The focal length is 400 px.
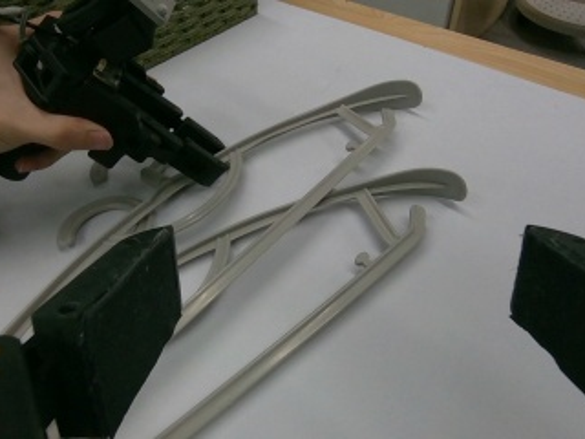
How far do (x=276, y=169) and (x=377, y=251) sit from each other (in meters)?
0.11

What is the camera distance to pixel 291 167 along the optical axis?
32.0 centimetres

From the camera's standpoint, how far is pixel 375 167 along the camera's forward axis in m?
0.31

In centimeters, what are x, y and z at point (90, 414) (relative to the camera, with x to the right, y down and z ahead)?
(-3.2, 3.1, 6.4)

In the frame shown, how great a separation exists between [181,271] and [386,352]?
138mm

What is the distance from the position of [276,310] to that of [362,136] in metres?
0.17

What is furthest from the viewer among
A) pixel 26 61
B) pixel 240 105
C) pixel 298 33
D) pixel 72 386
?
pixel 298 33

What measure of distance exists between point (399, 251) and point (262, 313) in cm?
9.3

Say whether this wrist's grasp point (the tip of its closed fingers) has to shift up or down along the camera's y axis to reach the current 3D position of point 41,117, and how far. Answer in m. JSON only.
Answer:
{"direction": "up", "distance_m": 0.066}

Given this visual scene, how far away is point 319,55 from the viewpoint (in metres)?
0.43

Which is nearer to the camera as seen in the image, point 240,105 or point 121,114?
point 121,114

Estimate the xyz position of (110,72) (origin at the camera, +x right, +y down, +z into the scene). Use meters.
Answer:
(-0.114, -0.093, 0.254)

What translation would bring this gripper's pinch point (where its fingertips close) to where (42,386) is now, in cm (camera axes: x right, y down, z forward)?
(-5.2, 1.9, -5.0)

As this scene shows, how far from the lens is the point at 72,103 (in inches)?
9.27

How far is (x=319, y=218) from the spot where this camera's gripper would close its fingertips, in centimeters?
17.2

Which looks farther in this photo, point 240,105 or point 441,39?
point 441,39

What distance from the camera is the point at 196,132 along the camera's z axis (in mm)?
305

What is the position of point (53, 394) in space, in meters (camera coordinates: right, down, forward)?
(-0.038, 0.028, 0.064)

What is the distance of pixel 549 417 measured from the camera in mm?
191

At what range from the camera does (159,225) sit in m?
0.29

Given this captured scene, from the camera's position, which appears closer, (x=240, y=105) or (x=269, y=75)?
(x=240, y=105)

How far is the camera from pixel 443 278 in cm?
24.5

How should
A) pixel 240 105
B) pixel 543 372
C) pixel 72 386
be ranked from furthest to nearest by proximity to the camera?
pixel 240 105 > pixel 543 372 > pixel 72 386

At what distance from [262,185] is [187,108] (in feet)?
0.43

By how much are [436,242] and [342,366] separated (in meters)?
0.11

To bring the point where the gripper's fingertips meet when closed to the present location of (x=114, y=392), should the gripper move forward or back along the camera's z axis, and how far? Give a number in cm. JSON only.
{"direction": "back", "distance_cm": 4.3}

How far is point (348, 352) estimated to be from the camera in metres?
0.22
